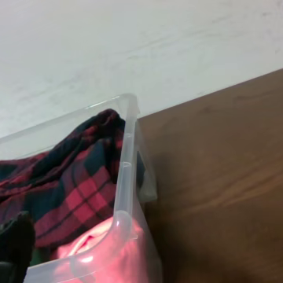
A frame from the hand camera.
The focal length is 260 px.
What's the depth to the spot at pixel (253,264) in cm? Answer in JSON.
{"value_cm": 23.8}
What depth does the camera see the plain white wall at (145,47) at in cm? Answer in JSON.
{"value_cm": 55.1}
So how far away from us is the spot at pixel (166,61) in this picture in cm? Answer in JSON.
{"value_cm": 56.5}
